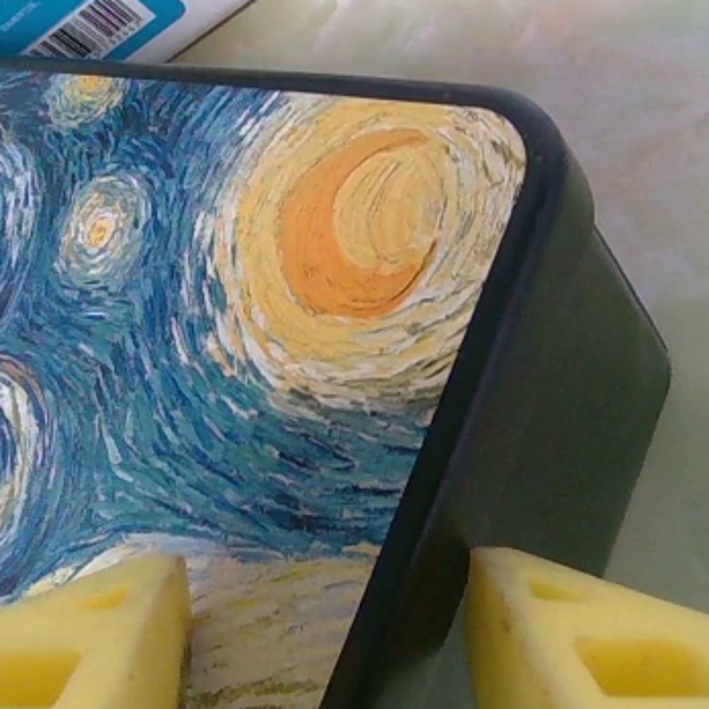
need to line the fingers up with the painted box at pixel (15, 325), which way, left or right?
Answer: Left.
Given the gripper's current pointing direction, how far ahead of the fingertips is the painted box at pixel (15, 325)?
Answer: ~5 centimetres.
